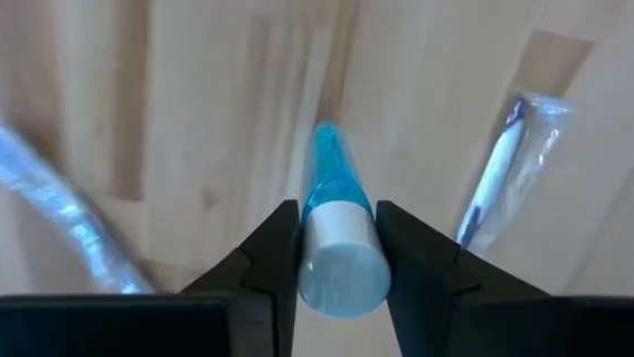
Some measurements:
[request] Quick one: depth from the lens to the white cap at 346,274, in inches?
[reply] approx. 3.3 inches
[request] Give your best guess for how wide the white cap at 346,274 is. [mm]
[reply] approx. 19 millimetres
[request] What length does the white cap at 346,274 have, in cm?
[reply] approx. 2.9 centimetres
